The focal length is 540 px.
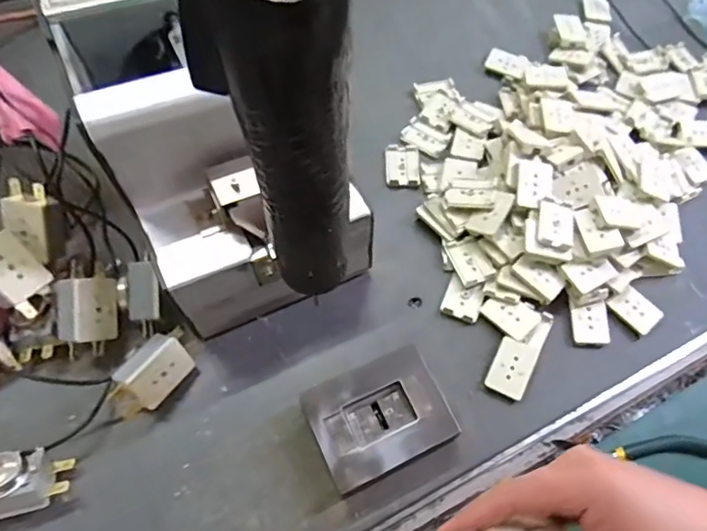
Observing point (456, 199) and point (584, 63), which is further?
point (584, 63)

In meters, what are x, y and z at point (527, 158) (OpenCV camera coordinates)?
(0.134, -0.082, 0.402)

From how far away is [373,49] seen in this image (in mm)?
504

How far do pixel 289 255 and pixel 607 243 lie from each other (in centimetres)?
24.3

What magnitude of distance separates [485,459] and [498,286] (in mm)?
120

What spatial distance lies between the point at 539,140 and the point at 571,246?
0.304ft

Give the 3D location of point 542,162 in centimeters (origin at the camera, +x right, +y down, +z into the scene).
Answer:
(14.4, -7.8, 39.7)

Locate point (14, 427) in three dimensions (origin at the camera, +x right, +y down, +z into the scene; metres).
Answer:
(-0.201, 0.098, 0.358)

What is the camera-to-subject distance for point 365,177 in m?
0.44

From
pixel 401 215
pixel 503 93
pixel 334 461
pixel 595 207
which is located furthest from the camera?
pixel 503 93

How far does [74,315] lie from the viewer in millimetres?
351

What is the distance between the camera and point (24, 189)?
36.7cm

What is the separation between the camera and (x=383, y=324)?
38.9 centimetres

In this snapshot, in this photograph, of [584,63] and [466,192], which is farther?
[584,63]

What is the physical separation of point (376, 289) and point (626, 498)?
0.22 meters

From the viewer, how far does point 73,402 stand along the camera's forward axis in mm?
368

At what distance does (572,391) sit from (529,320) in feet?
0.19

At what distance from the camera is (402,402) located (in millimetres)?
343

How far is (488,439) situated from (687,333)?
173 millimetres

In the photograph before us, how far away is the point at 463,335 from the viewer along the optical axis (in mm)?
378

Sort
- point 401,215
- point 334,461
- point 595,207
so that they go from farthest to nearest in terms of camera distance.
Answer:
point 401,215, point 595,207, point 334,461

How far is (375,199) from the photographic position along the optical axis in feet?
1.42

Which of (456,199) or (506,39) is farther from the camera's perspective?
(506,39)
